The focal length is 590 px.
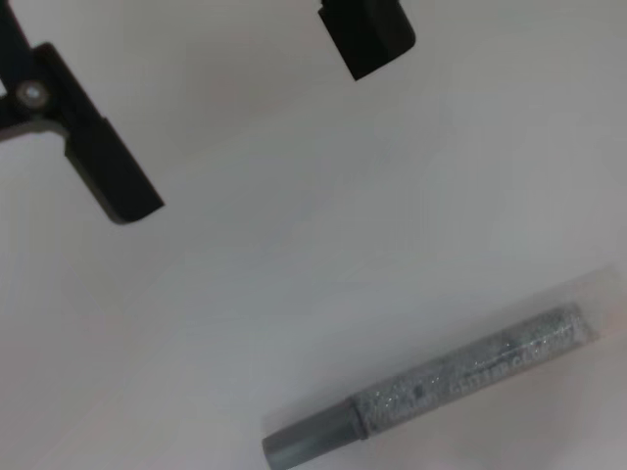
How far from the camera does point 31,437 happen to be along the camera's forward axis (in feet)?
0.67

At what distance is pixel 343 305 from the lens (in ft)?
0.67

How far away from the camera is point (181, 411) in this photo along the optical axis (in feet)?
0.66

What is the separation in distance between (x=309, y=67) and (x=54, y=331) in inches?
5.18

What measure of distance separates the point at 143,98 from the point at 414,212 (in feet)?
0.36

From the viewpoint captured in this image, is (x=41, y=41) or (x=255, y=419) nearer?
(x=255, y=419)

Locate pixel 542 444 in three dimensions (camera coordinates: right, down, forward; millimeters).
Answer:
(71, 66, 190)

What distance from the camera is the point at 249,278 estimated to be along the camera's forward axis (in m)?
0.21

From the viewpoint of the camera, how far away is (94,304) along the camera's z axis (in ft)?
0.69

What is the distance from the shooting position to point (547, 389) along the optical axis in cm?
19.3

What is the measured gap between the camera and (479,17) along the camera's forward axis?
0.22 meters

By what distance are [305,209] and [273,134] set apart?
3.1 cm

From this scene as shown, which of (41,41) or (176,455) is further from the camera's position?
(41,41)

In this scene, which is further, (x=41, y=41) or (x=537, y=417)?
(x=41, y=41)

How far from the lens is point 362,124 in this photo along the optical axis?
0.708ft

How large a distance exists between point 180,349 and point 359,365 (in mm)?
61

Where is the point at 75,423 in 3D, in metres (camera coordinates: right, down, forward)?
(-0.083, 0.063, 0.202)

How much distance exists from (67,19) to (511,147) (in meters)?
0.17

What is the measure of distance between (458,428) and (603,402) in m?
0.05

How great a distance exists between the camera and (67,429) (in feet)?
0.66

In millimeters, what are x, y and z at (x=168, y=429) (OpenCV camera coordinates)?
(-51, 65, 200)
